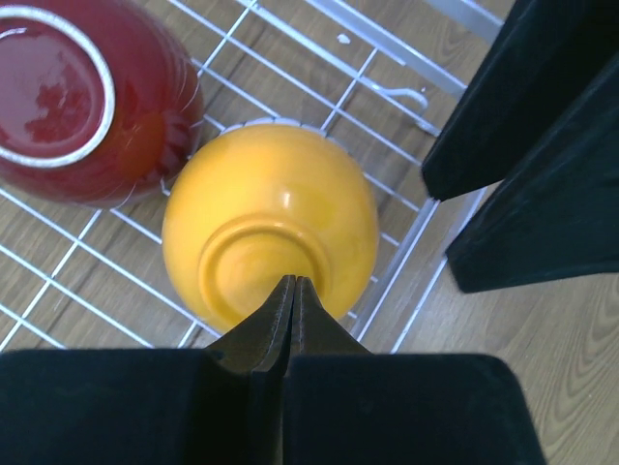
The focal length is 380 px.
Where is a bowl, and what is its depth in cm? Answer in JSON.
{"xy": [272, 202], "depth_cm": 14.6}
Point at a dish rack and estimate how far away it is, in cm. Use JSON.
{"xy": [222, 33], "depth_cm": 28.6}
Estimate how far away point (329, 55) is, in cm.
29.3
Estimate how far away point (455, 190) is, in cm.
11.4
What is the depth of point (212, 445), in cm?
4.0
